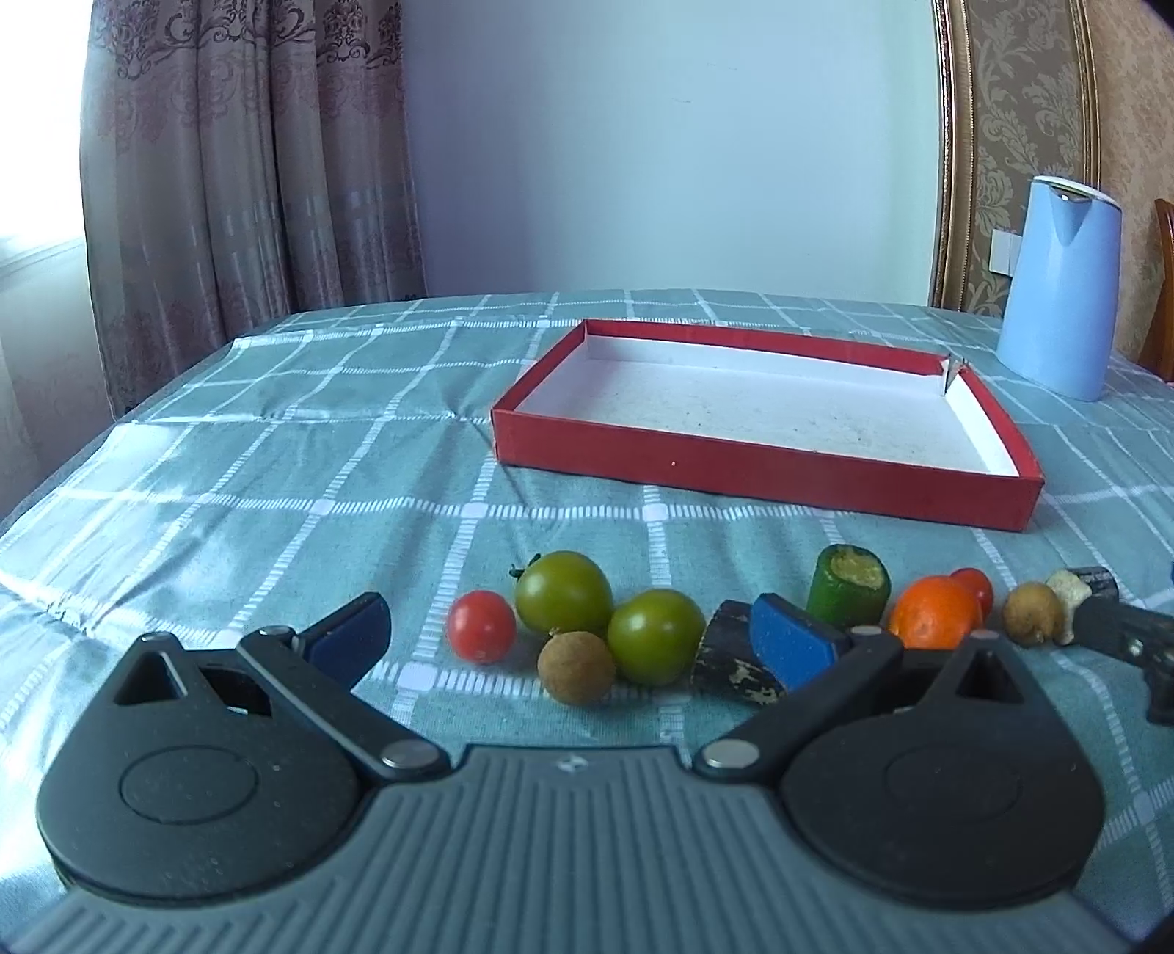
Straight-line distance, the orange near (934, 623) to the empty red tray near (763, 470)? Tell me briefly. Answer: Best guess: 12.7 cm.
Estimate the distance from the camera to the green cucumber stub near (847, 593). Tell me briefly. Answer: 17.9 cm from the camera.
Need depth of the brown longan near (577, 668) from the camera. Tell me briefly. Answer: It's 16.5 cm away.
I need the width of the red cherry tomato near (481, 637). Tell me briefly. Answer: About 2.5 cm.
What's the spatial distance between the brown longan near (577, 668) and the red cherry tomato near (481, 637)? Tell me briefly. Answer: They're about 3.8 cm apart.
